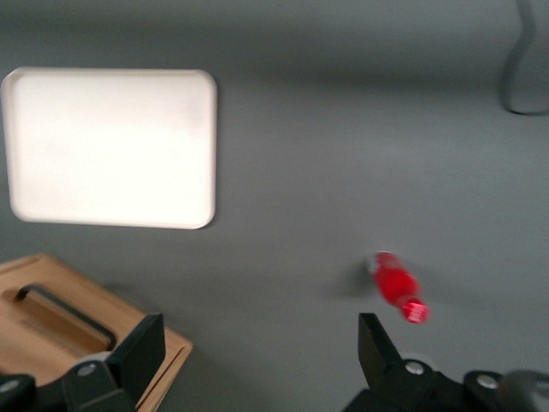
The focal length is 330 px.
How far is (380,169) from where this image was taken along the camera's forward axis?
0.57 meters

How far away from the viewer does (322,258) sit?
59.2 centimetres

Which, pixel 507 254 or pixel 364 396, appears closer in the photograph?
pixel 364 396

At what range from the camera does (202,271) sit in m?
0.61

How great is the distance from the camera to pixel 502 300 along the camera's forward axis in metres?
0.58

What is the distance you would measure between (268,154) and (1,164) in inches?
19.79

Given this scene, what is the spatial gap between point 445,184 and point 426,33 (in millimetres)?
251

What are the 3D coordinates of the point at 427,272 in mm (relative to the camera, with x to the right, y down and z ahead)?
(264, 117, 582)

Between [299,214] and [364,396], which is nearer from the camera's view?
[364,396]

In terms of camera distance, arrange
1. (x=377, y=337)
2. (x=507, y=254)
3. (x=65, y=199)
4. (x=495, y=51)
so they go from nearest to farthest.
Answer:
(x=377, y=337) < (x=495, y=51) < (x=507, y=254) < (x=65, y=199)

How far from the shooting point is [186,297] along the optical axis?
620mm

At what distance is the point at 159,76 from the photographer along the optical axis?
0.57 meters

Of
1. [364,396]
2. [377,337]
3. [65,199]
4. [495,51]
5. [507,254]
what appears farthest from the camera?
[65,199]

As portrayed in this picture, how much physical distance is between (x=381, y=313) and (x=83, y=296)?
1.754 feet

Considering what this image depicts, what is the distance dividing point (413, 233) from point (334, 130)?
22.5 centimetres

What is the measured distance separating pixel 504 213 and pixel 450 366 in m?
0.29

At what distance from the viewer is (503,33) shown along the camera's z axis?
526 mm

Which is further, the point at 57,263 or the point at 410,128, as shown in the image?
the point at 57,263

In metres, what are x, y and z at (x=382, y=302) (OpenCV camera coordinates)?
(0.187, 0.173, 0.594)

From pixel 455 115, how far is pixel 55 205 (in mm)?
733

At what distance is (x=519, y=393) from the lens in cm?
8.4

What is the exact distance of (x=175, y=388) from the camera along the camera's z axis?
2.115ft

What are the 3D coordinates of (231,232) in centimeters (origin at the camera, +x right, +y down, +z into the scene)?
(-8.5, 4.6, 59.9)
